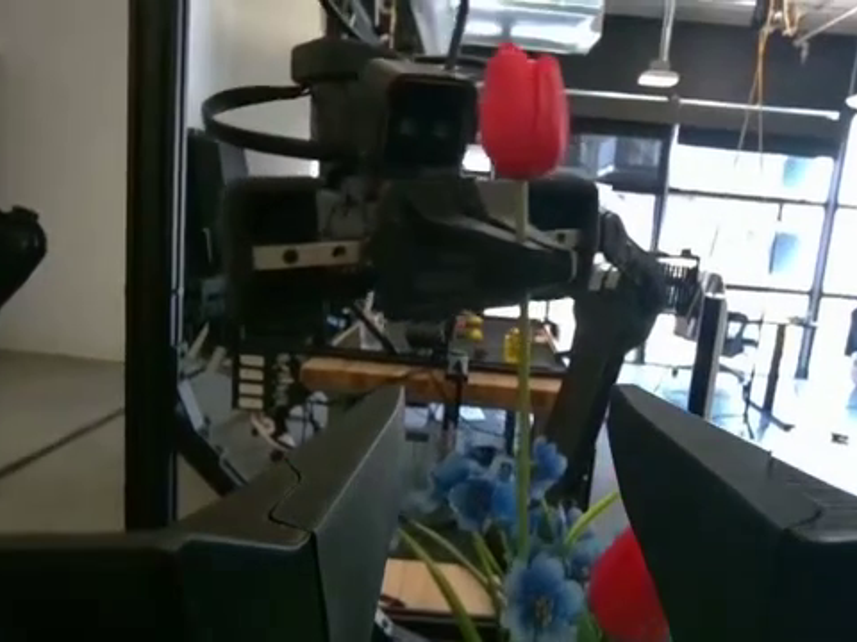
Q: Up or down in the image to point at the held tulip? Tell me briefly.
A: Should be up.
Q: Give the along-axis distance from the fingertip plane to the held tulip. (Unit: cm) A rough figure will do. Tell me briefly.
A: Still 12 cm.
